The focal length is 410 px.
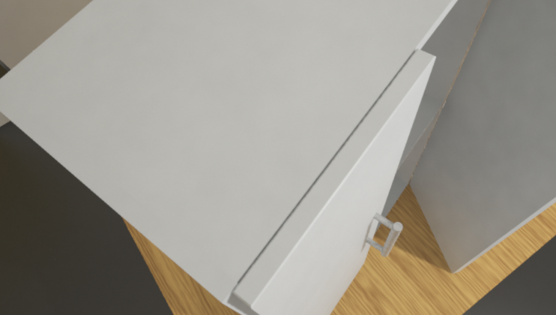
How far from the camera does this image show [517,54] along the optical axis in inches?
17.35

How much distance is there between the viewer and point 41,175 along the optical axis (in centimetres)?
180.0

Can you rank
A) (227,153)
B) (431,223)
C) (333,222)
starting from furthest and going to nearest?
(431,223), (333,222), (227,153)

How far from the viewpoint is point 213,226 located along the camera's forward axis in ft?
0.801

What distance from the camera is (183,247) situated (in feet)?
0.788

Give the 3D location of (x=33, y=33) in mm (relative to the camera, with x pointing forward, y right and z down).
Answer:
(877, -532, -269)

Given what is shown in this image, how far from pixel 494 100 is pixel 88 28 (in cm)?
45.6

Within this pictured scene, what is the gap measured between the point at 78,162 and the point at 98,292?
146.7 centimetres

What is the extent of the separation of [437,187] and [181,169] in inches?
24.36

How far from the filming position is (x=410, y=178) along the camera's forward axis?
0.883m

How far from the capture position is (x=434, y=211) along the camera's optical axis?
82.0 centimetres

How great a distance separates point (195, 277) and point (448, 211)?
2.062ft

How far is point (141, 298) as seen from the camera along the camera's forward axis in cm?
151.5

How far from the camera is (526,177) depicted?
492 millimetres

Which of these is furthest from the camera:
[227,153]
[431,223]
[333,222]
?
[431,223]

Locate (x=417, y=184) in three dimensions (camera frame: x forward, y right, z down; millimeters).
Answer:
(870, 291, 56)

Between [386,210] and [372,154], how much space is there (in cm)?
64.5

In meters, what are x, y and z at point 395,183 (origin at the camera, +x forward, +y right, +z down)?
(0.913, 0.258, 0.057)

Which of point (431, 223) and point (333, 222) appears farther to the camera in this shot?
point (431, 223)

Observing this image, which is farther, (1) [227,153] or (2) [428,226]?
(2) [428,226]

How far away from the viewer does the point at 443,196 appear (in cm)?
75.1

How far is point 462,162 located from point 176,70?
1.632 feet
